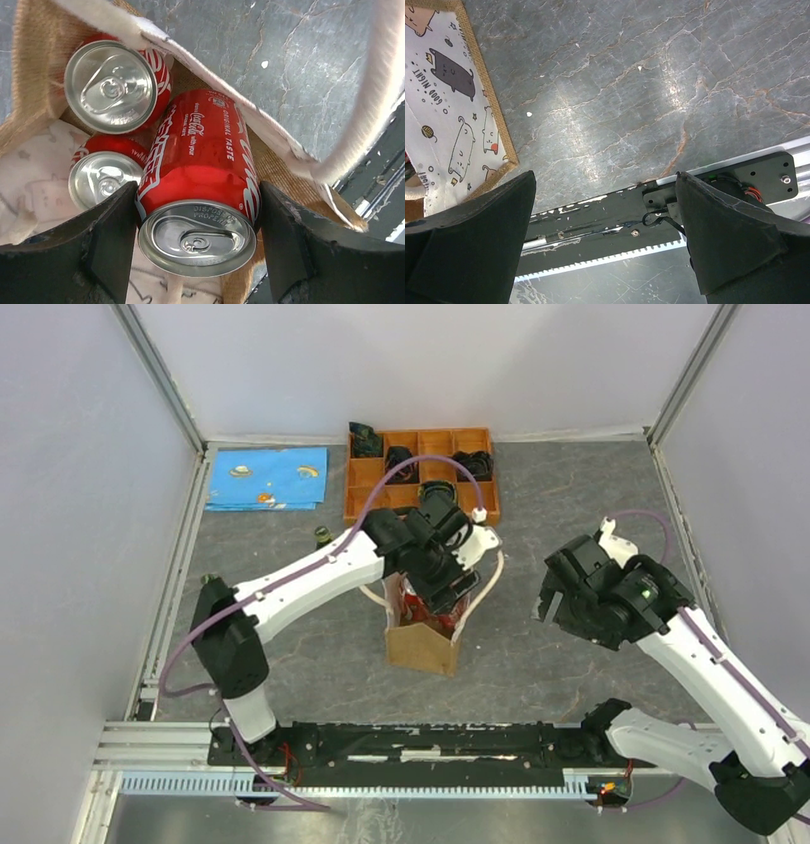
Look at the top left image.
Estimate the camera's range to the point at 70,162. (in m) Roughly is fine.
0.23 m.
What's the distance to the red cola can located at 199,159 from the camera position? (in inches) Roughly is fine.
5 in.
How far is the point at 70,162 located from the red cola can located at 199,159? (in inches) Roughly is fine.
6 in.
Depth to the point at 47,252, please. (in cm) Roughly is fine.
6 cm.
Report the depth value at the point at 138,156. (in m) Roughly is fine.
0.18 m.
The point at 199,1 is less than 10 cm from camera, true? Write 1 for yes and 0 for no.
0
